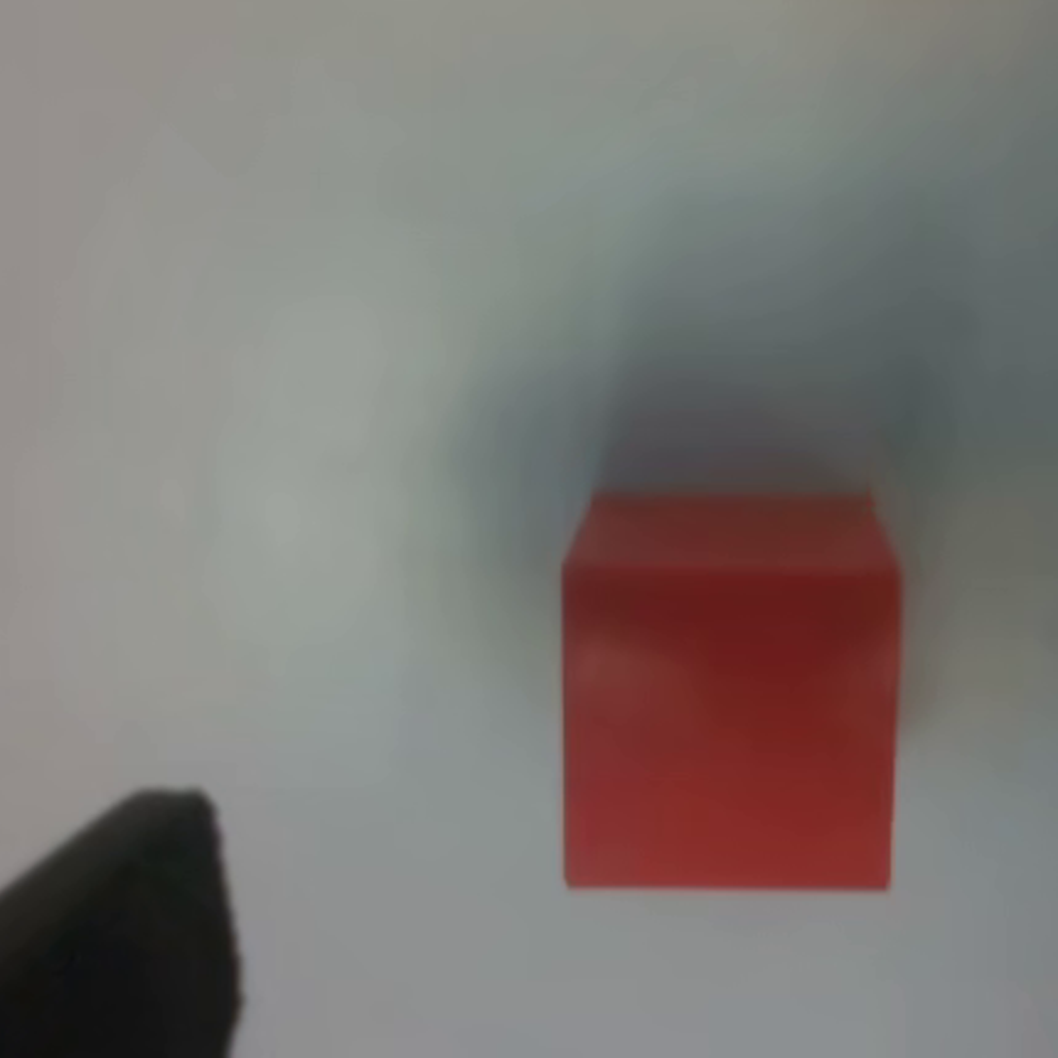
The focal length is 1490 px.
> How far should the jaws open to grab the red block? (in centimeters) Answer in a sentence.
It measures about 3.8 cm.
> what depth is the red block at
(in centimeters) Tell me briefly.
Roughly 17.2 cm.
